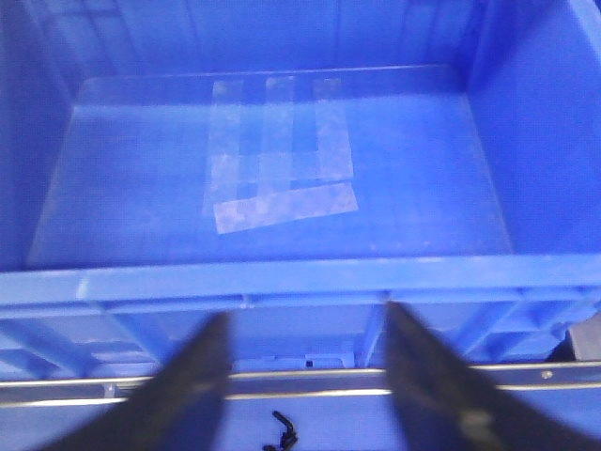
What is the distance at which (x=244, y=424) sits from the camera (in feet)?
0.222

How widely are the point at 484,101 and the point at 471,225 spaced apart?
11.8cm

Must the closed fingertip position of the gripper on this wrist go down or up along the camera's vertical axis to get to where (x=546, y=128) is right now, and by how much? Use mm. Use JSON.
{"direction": "up", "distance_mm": 92}

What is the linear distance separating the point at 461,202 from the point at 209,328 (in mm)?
351

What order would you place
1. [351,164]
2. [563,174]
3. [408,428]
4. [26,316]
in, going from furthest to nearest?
1. [351,164]
2. [563,174]
3. [26,316]
4. [408,428]

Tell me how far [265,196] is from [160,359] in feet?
0.583

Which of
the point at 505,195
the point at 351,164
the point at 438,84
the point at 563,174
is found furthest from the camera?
the point at 438,84

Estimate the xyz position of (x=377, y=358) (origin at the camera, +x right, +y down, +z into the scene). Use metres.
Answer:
(0.015, 0.027, 0.086)

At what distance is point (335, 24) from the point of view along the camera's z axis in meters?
0.443

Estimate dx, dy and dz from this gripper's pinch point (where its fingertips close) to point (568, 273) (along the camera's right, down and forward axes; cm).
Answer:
(11.2, -0.7, 8.2)

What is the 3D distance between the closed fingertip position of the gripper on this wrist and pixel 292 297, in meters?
0.101

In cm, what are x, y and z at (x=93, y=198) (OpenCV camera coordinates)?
(-18.3, -1.4, 41.7)

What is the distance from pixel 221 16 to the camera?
43.1 cm

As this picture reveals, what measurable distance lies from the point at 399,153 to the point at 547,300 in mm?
240

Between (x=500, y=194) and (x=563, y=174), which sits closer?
(x=563, y=174)

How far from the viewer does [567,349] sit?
1.061 feet

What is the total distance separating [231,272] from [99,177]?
0.280 m

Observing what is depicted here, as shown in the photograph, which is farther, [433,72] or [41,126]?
[433,72]

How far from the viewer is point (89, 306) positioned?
0.218 metres

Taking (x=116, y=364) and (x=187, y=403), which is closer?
(x=187, y=403)

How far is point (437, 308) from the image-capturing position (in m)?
0.245

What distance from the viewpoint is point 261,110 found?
0.465m

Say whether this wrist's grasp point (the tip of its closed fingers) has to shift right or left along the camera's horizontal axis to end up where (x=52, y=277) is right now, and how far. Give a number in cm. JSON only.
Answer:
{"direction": "left", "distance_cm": 10.9}

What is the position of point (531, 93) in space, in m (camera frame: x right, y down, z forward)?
(0.172, -0.089, 0.342)

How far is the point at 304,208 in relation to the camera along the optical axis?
16.38 inches

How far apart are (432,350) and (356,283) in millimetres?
105

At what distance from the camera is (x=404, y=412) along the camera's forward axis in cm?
7.0
